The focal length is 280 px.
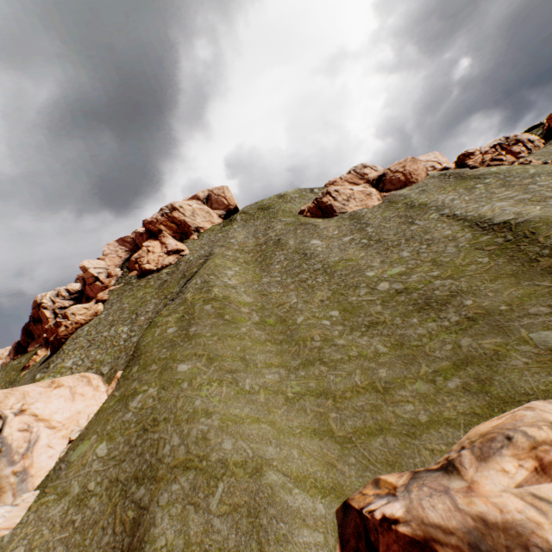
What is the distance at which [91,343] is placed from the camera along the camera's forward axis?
149 ft

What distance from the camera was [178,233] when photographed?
70.2 meters

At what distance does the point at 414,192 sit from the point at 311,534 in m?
47.9

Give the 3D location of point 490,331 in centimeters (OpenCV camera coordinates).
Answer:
(1370, 356, 1764)

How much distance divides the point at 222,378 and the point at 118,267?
6287 centimetres

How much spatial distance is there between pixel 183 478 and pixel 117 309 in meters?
47.2

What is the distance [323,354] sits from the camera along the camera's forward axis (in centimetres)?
2242

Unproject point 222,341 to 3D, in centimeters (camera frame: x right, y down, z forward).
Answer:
(-501, 606, 2567)

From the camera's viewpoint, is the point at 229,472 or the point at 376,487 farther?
the point at 229,472

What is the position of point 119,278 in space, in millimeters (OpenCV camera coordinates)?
(-37151, 512, 65500)

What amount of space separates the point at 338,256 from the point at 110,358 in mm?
35557

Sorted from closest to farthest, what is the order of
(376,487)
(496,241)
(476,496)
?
(476,496) < (376,487) < (496,241)

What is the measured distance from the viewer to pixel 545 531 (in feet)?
25.1

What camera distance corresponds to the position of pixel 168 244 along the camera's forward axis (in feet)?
217

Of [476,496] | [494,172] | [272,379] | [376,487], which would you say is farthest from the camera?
[494,172]

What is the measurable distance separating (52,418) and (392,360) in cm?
2618

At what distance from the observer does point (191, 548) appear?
37.3ft

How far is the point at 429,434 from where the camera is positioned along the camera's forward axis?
13.9m

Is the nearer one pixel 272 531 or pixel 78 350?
pixel 272 531

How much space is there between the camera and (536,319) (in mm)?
16703

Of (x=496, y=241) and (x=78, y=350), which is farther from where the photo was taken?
(x=78, y=350)

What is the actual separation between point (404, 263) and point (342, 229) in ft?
58.5

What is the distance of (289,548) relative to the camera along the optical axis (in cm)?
1080
